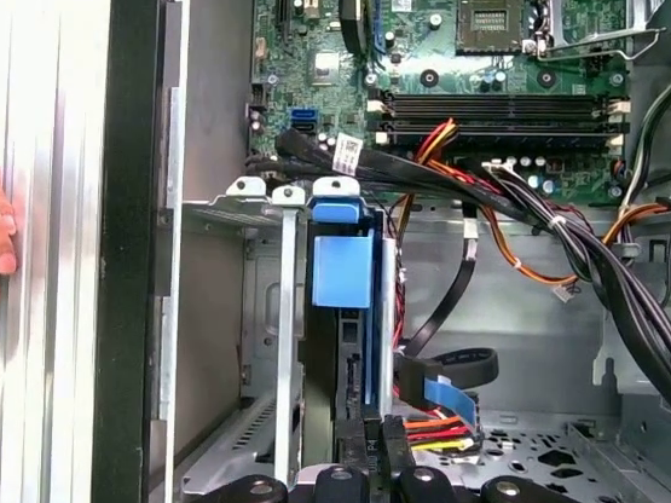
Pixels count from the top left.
please estimate depth for the surface at column 56, row 395
36 centimeters or so.

For the surface at column 48, row 461 and the surface at column 111, row 212, how much farther from the camera is the first?
The gap is 19 centimeters.

which is deeper the surface at column 507, row 186 or the surface at column 411, row 267
The surface at column 411, row 267 is deeper.

From the camera, how far is the surface at column 497, row 281?
Maybe 32 centimeters.

